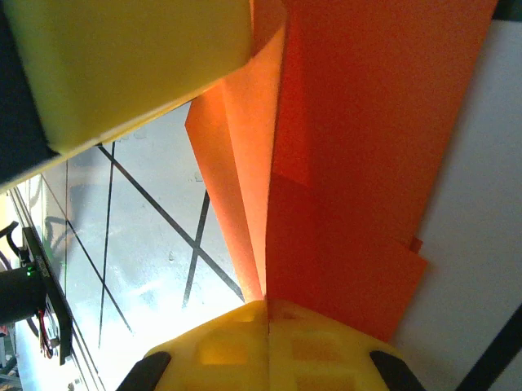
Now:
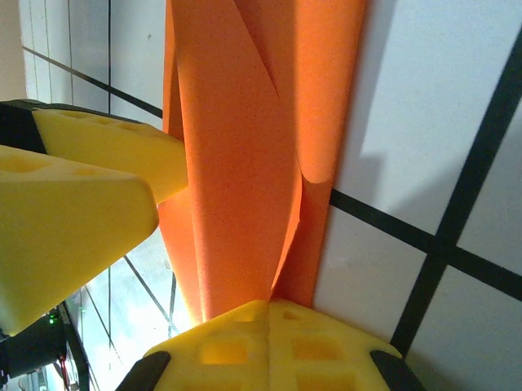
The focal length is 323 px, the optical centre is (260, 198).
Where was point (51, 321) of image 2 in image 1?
[28, 273]
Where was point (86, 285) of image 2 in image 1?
[73, 229]
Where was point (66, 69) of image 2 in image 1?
out of view
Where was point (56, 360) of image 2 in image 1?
[33, 315]
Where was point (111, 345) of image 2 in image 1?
[104, 292]
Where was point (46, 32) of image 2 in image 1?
out of view
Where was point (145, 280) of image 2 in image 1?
[162, 204]
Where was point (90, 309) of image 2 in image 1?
[77, 255]
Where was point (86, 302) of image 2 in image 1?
[73, 249]
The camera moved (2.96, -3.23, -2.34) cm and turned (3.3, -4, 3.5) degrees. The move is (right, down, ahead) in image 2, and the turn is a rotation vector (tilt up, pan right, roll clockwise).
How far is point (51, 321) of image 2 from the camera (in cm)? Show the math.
Match in image 1: (28, 273)
Lens distortion: small
Without the rotation = (28, 273) rotated by (-3.3, 4, -3.5) degrees = (63, 302)
Disparity in y = 302 - 321 = -19 px
Pixels from centre = 302 - 198 = 104 px
Depth = (focal length * move down - pixels from centre * move ahead) / disparity = (323 * (-3.23) - 104 * (-2.34)) / (-19) = (-1043.29 - (-243.36)) / (-19) = -799.93 / (-19) = 42.1 cm
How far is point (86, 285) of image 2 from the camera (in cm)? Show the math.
Match in image 1: (73, 229)
Lens distortion: small
Without the rotation = (73, 229) rotated by (-3.3, 4, -3.5) degrees = (103, 257)
Disparity in y = 257 - 285 = -28 px
Pixels from centre = 257 - 198 = 59 px
Depth = (focal length * move down - pixels from centre * move ahead) / disparity = (323 * (-3.23) - 59 * (-2.34)) / (-28) = (-1043.29 - (-138.06)) / (-28) = -905.23 / (-28) = 32.3 cm
